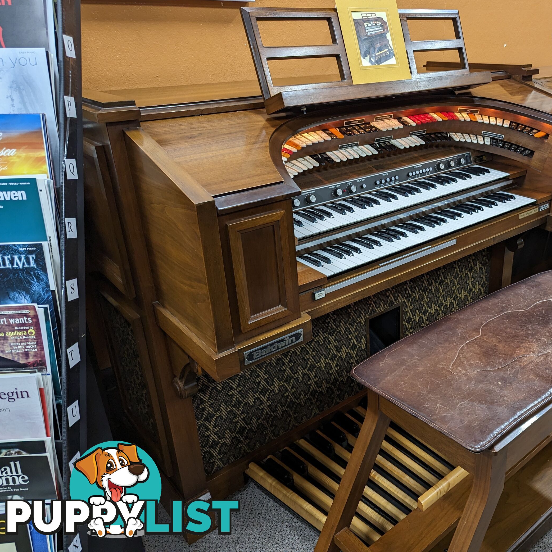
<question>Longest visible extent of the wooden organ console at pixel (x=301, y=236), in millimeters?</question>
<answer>around 1404 mm</answer>
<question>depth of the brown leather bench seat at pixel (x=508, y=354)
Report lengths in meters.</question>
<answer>around 1.537 m</answer>
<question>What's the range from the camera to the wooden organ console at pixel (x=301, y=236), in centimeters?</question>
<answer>around 164.8 cm</answer>
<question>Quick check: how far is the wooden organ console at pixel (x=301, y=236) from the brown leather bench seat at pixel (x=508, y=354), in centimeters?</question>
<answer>around 57.9 cm</answer>
